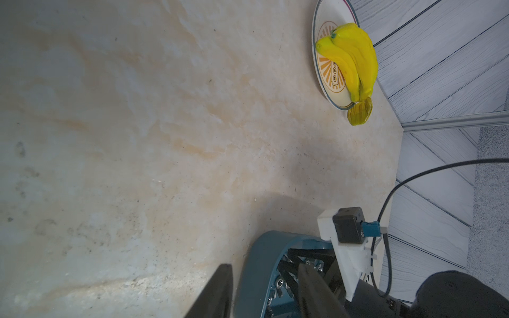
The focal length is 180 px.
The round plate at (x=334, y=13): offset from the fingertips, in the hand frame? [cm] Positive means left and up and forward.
-15.1, 18.0, 37.9
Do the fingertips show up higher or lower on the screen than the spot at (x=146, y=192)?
lower
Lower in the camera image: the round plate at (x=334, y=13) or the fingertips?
the fingertips
